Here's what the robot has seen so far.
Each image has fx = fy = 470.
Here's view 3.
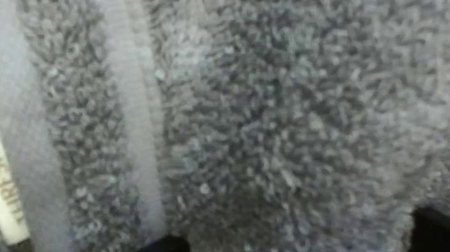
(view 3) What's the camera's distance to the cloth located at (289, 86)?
Seen from the camera, the cloth located at (289, 86) lies at a depth of 12.0 centimeters.
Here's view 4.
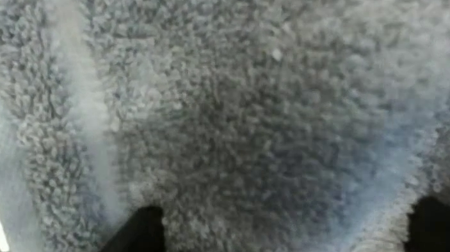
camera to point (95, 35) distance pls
Looking through the camera, point (95, 35) is about 13.7 centimeters away.
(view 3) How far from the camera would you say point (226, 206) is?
The distance from the camera to point (226, 206) comes out to 12.8 centimeters.
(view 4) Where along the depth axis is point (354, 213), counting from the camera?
In camera coordinates, point (354, 213) has a depth of 15.3 centimeters.
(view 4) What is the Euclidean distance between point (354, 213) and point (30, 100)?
The actual distance between point (354, 213) and point (30, 100) is close to 10.7 centimeters.
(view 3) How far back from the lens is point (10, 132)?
Seen from the camera, point (10, 132) lies at a depth of 11.2 centimeters.
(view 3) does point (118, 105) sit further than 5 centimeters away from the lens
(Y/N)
Y
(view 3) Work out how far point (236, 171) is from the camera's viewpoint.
Point (236, 171) has a depth from the camera of 12.5 centimeters.
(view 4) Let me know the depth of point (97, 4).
Point (97, 4) sits 13.5 centimeters from the camera.
